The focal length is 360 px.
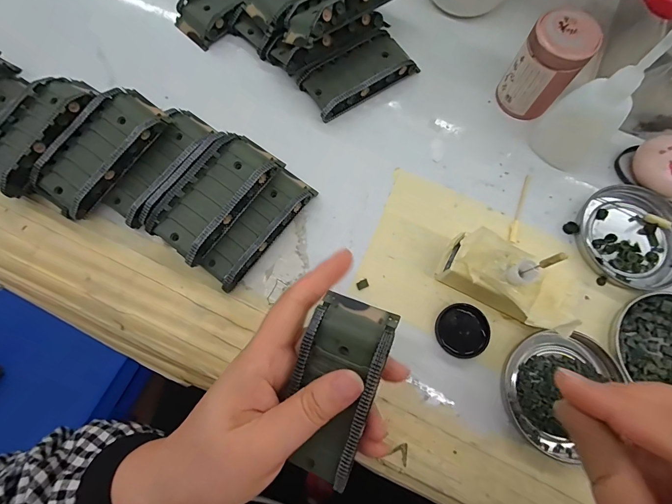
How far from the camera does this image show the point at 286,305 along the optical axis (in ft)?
0.65

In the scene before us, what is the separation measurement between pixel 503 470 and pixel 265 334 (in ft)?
0.57

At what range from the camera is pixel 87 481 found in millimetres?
204

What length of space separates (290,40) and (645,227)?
0.31 metres

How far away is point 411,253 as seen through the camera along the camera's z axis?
26.3 centimetres

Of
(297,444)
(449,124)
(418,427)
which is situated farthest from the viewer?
(449,124)

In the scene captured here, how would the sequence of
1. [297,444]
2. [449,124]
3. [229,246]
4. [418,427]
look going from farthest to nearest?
[449,124]
[229,246]
[418,427]
[297,444]

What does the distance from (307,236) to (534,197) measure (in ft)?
0.59

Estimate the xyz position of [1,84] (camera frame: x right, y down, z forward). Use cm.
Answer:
(-26.8, -13.4, 28.8)

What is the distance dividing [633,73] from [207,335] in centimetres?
31.0

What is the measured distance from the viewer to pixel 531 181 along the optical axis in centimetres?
28.0

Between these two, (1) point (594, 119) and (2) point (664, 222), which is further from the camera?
(2) point (664, 222)

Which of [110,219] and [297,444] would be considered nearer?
[297,444]

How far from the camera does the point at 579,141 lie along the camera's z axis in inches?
10.13

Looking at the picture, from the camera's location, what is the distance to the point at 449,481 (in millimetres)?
221

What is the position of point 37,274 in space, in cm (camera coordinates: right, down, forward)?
(-21.0, 1.6, 25.2)

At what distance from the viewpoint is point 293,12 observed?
282 mm

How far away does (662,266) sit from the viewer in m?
0.26

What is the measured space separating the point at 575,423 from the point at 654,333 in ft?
0.49

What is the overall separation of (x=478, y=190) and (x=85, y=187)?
0.29 m

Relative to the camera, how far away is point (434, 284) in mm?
256

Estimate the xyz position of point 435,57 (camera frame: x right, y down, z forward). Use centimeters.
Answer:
(8.8, -17.3, 31.7)
